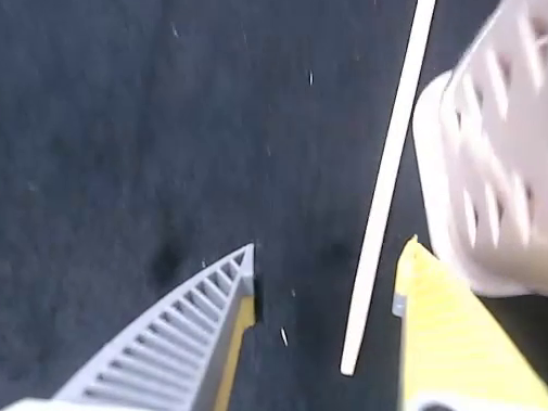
Question: How far does the pale wooden chopstick located at (394, 158) lie from the point of view of this shot, in m?
Answer: Around 0.164 metres.

Question: How far does point (427, 246) lie from the point of view of this shot, in m?
Answer: Around 0.161 metres.

Question: How far does point (187, 157) lie from the point of view of this shot, in m?
Answer: Around 0.168 metres.

Question: How far does point (282, 175) lie from the point of view of this shot, in m?
Answer: Around 0.166 metres.

Question: How far does point (533, 387) lie from the point of view of this shot, in m?
Answer: Around 0.083 metres.

Question: How far does point (405, 105) lie from the point of view of this shot, in m?
Answer: Around 0.166 metres.

Question: Please tell me the depth of point (150, 192) as seen from the camera. Answer in m.
Answer: Around 0.168 metres.

Question: What's the distance to point (165, 230) from the camera position, in m?
Answer: Around 0.166 metres.

